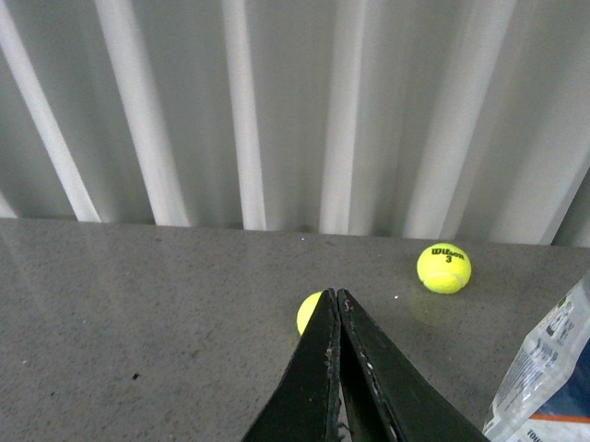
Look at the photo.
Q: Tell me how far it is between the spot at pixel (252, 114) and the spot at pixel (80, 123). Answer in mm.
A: 259 mm
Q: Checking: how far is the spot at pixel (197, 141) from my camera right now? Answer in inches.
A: 21.8 in
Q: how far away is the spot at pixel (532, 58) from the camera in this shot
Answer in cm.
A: 45.9 cm
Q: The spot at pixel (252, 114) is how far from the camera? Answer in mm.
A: 497 mm
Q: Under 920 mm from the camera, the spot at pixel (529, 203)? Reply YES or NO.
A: YES
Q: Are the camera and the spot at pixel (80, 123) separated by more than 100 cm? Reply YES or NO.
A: NO
